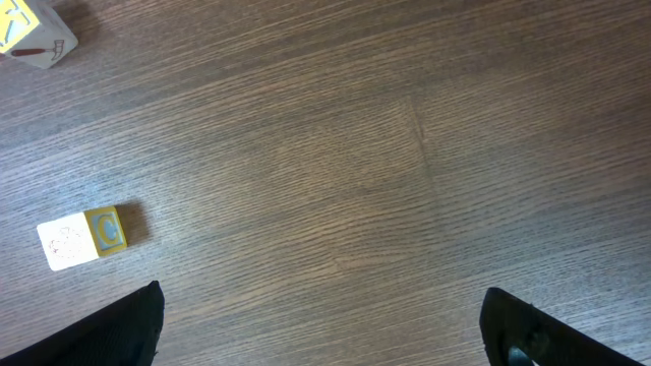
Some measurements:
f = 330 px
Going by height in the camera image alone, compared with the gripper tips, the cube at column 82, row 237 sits higher.
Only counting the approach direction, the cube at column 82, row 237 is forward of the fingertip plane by 0.090m.
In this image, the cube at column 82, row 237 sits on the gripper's left.
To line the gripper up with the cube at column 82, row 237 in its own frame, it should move 0.143m to the left and 0.039m down.
